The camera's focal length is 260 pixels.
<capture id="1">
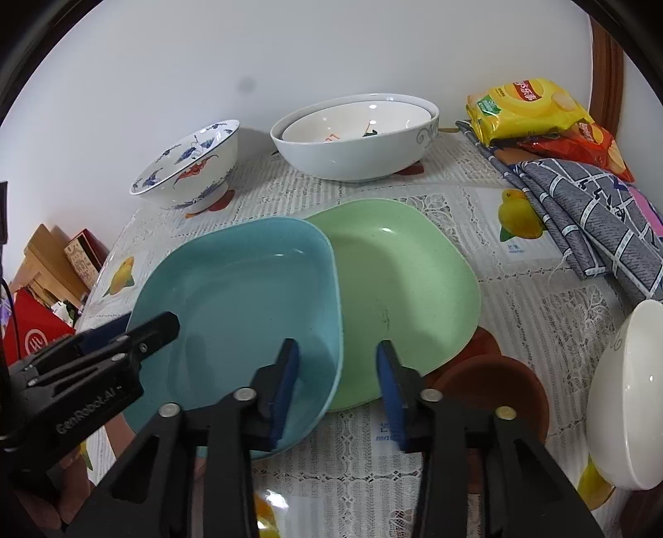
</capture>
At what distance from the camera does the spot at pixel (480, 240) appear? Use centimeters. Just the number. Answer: 18.9
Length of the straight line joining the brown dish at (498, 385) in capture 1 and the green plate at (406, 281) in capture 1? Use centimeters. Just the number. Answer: 9.7
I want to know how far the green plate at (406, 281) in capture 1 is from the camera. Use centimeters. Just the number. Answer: 18.0
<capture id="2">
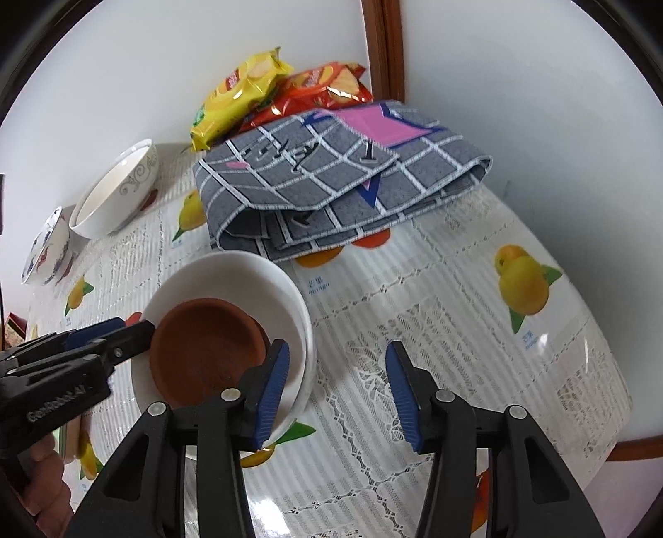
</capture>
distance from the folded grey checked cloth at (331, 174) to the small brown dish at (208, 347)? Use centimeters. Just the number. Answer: 17.3
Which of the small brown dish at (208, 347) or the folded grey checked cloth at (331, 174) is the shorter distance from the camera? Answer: small brown dish
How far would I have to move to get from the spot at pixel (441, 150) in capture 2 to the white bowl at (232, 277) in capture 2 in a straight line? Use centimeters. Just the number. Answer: 20.4
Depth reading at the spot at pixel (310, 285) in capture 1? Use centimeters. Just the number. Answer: 15.3
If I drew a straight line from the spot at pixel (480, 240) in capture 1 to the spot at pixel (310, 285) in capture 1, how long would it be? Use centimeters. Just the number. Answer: 14.6
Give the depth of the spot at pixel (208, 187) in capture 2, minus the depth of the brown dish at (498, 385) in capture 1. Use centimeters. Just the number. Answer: 7.6
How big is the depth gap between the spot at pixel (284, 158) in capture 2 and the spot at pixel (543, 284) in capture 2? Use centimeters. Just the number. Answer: 6.6
